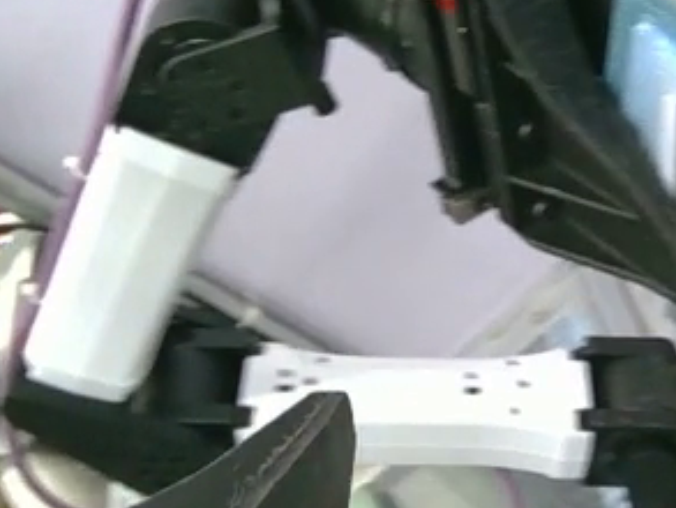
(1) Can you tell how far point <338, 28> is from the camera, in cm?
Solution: Somewhere near 36.5 cm.
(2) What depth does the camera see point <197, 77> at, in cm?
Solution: Somewhere near 37.9 cm.
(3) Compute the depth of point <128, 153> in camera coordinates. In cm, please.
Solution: Point <128, 153> sits about 41.5 cm away.
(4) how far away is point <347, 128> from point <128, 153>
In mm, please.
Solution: About 402 mm.
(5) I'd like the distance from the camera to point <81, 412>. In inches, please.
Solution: About 20.4 in.
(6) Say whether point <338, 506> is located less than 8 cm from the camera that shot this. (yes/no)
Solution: No.
